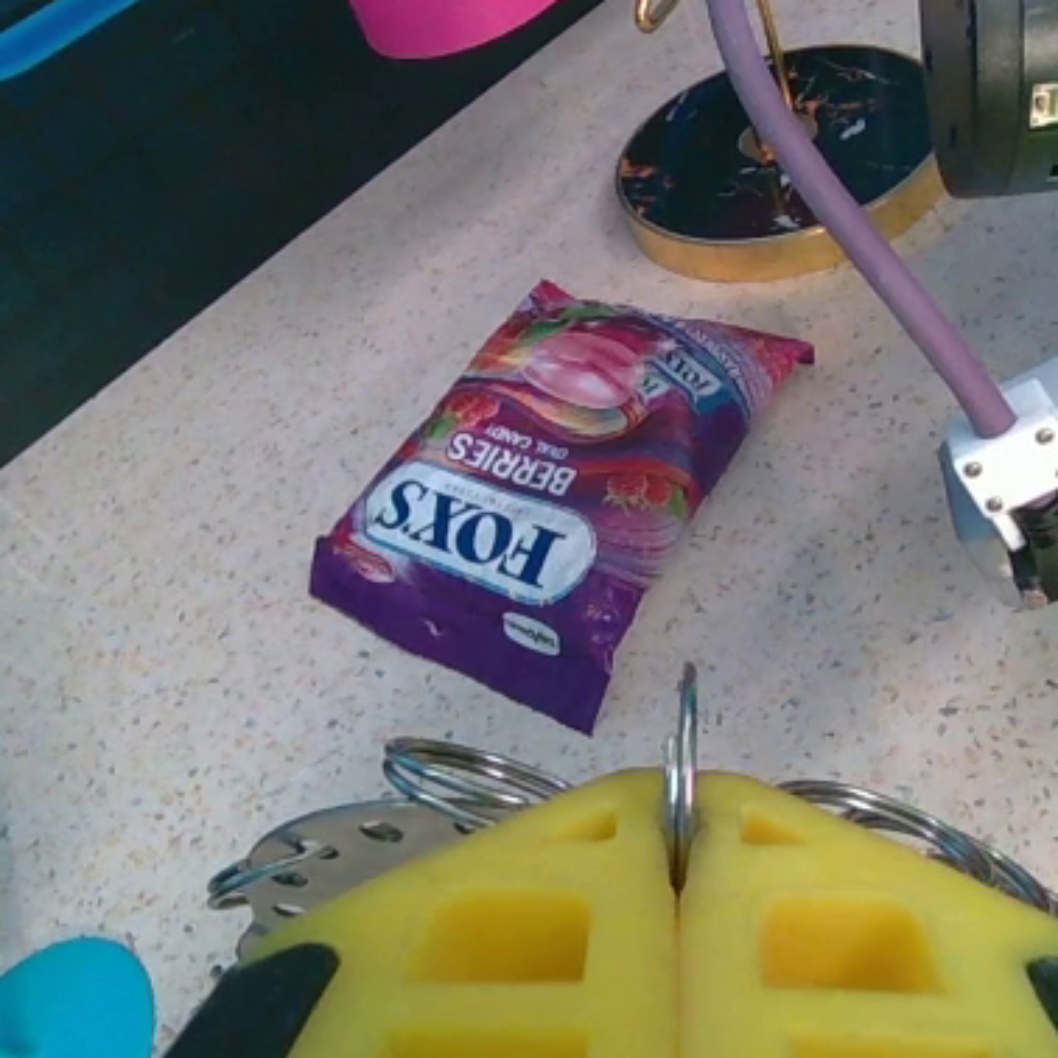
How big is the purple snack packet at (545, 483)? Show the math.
Actual span ≈ 14.9 cm
Opposite edges: (439, 662), (648, 311)
Span in the image = sqrt((648 - 439)^2 + (662 - 311)^2) = 409 px
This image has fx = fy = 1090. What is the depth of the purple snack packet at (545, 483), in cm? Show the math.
Depth = focal length * actual span / span in the image = 1090 * 14.9 / 409 = 39.7 cm
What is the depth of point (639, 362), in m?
0.40
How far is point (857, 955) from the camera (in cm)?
7.2
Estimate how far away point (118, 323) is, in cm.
54.9
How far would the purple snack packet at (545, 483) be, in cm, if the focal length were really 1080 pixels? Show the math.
Depth = focal length * actual span / span in the image = 1080 * 14.9 / 409 = 39.3 cm
